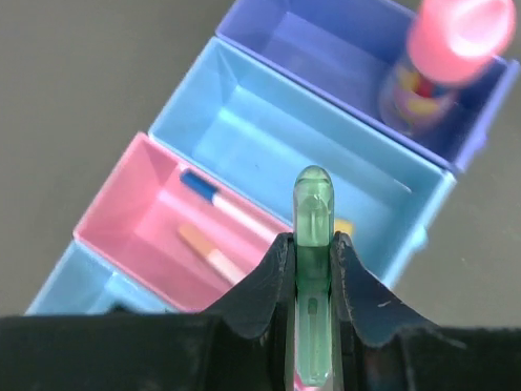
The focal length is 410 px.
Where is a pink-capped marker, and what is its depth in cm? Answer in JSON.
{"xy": [463, 27], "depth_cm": 17.9}
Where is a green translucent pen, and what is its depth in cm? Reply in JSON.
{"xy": [313, 187], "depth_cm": 12.4}
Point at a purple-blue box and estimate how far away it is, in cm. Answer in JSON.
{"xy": [304, 19], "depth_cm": 32.1}
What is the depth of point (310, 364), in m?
0.132
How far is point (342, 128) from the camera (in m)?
0.267
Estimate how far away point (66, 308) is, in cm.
27.2
